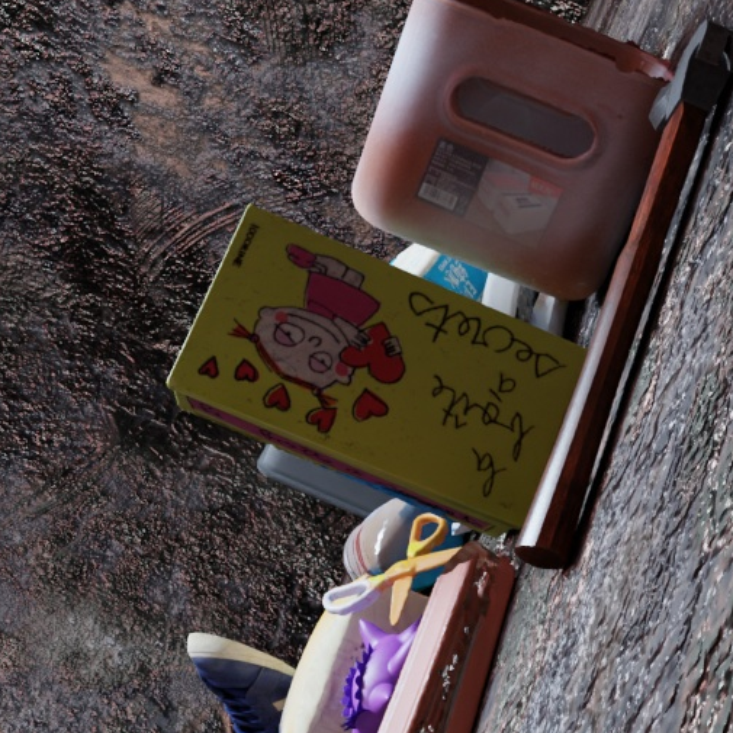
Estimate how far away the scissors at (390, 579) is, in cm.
93.2
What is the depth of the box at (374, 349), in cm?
79.7
